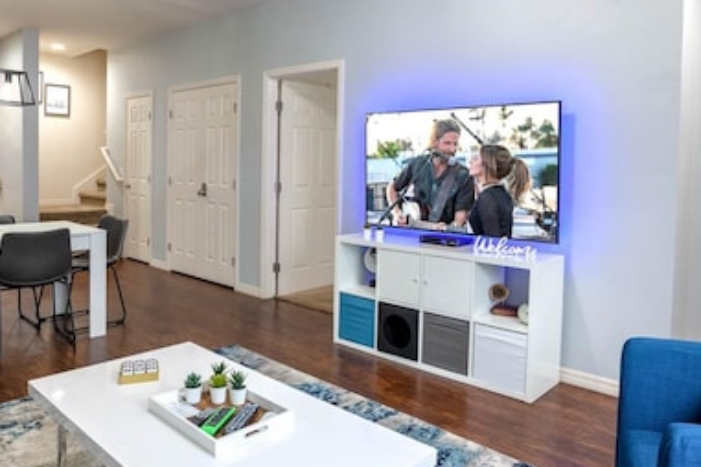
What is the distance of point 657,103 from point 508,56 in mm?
942

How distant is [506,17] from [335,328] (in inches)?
95.0

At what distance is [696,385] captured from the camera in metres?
1.80

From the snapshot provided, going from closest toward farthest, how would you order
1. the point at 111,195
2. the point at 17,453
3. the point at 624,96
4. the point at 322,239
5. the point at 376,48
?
the point at 17,453 < the point at 624,96 < the point at 376,48 < the point at 322,239 < the point at 111,195

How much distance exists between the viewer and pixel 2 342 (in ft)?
13.0

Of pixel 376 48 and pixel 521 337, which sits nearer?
pixel 521 337

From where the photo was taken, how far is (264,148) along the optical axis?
5.14 m

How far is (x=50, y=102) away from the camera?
7.86 meters

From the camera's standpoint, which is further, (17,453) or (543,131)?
(543,131)

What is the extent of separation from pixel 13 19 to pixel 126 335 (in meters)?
3.71

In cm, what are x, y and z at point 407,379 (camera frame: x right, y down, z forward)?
(35, 86, 344)

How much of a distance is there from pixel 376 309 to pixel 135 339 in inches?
68.1

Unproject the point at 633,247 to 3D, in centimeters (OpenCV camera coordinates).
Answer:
(155, 7, 305)

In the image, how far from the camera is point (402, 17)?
157 inches

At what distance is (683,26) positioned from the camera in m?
2.78

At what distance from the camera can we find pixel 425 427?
110 inches

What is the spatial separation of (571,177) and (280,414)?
88.1 inches

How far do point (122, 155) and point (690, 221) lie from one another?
6.46m

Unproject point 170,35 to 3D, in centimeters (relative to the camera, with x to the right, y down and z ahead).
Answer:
(-204, -226, 624)

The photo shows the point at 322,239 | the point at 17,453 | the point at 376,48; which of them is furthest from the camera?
the point at 322,239

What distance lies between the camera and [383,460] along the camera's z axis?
1.70m

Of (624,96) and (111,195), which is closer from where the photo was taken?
(624,96)

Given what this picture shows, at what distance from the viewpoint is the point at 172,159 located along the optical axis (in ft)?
21.0
